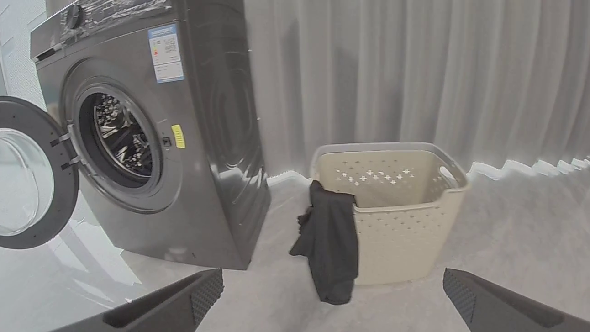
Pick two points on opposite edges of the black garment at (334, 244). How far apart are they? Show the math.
True size ≈ 13.6 cm
Opposite edges: (299, 236), (358, 250)
Size in the image = √((358 - 299)² + (250 - 236)²) = 61 px
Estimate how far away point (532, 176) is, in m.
1.097
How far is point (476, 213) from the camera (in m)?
0.886
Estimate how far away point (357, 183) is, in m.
0.758
